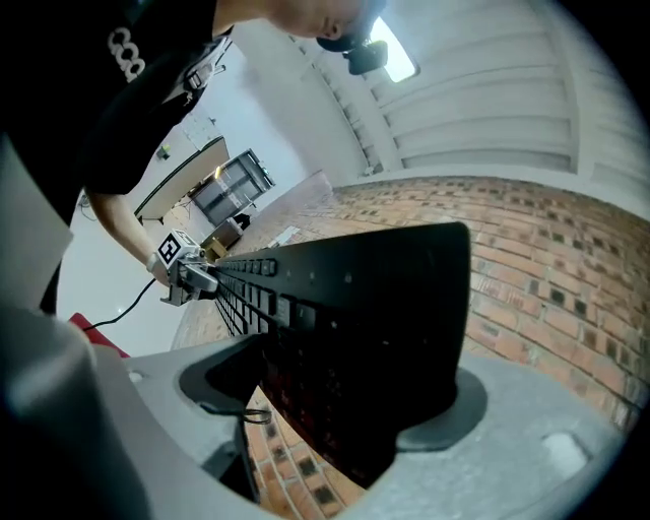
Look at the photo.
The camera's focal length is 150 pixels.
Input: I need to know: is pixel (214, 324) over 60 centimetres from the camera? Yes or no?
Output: yes
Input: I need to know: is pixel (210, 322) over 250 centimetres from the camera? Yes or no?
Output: no
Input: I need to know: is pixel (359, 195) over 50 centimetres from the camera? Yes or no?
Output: yes
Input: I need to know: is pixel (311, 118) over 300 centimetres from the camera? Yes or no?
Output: no
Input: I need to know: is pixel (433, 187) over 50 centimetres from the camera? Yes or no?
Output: yes
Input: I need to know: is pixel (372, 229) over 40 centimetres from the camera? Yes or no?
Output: yes
